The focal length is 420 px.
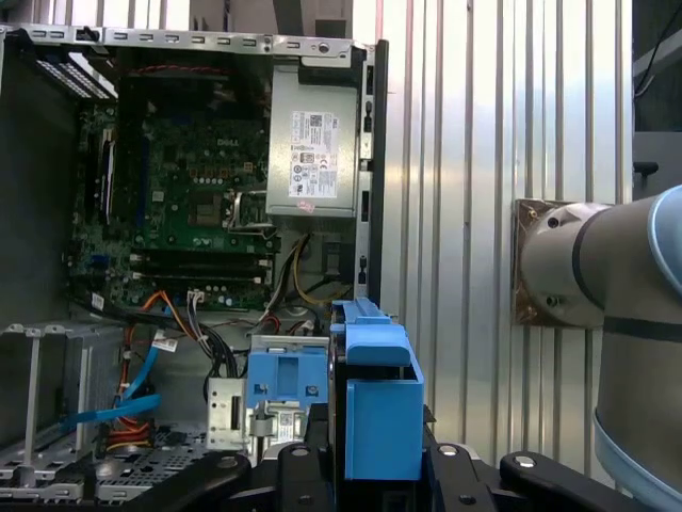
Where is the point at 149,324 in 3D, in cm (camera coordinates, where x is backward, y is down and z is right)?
(-45.3, 6.9, -20.3)

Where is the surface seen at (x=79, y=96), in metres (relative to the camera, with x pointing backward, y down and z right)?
(-0.494, -0.194, -0.306)

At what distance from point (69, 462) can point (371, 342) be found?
0.38 m

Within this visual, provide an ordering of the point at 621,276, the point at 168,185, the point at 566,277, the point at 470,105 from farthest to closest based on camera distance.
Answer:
1. the point at 470,105
2. the point at 168,185
3. the point at 566,277
4. the point at 621,276

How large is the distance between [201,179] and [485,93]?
377 millimetres

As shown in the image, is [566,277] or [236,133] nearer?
[566,277]

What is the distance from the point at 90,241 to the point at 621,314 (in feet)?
1.86

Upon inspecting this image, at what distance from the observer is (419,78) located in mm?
546

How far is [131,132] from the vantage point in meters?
0.47

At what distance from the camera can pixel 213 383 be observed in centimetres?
35.7

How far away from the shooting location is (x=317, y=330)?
44.9cm

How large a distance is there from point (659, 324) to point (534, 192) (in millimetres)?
248

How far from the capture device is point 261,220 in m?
0.51

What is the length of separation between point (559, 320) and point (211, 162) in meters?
0.47

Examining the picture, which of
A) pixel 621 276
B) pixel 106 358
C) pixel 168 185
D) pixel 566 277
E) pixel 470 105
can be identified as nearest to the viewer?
pixel 621 276

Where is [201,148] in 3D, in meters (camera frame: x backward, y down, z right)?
(-0.513, -0.136, -0.166)

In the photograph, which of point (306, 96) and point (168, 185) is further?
point (168, 185)

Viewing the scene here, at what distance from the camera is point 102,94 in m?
0.49

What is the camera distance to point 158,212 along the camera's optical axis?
0.51 m

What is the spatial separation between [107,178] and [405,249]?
1.140ft

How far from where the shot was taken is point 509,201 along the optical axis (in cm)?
54.0

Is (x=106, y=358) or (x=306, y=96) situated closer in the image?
(x=306, y=96)

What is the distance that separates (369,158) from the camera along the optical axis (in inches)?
14.36
